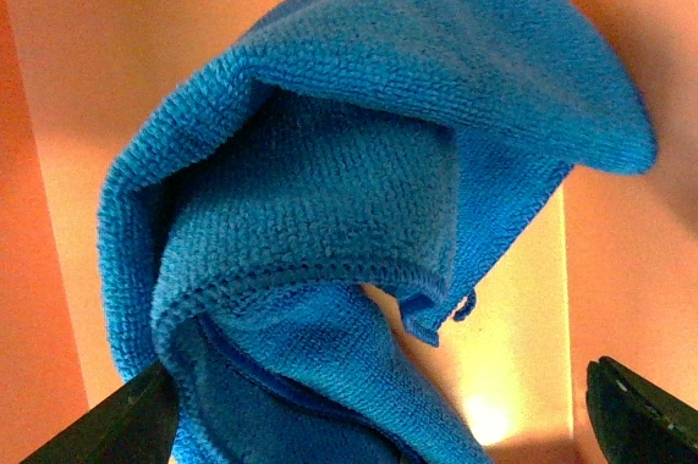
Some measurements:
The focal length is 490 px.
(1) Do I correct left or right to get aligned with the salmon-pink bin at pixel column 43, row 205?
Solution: Left.
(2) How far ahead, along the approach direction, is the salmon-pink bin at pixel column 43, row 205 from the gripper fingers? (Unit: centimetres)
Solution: 12.0 centimetres.
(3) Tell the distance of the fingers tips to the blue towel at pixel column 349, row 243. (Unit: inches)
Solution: 1.2 inches.
